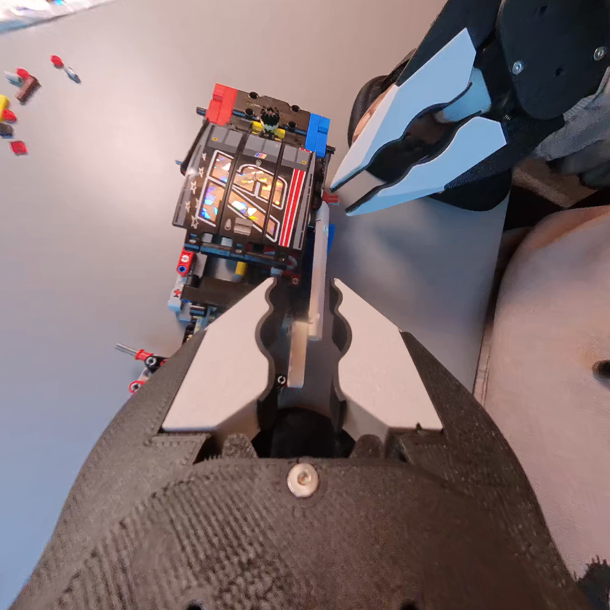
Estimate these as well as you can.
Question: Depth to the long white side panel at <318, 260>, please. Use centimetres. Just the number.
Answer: 16.8

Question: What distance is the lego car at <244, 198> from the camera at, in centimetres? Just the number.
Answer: 14.6

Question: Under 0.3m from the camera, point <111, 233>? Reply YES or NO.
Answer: YES

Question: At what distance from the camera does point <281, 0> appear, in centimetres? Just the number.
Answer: 29.2

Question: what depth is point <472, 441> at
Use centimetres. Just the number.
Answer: 6.1

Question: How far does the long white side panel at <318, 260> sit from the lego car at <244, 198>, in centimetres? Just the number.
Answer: 5.8

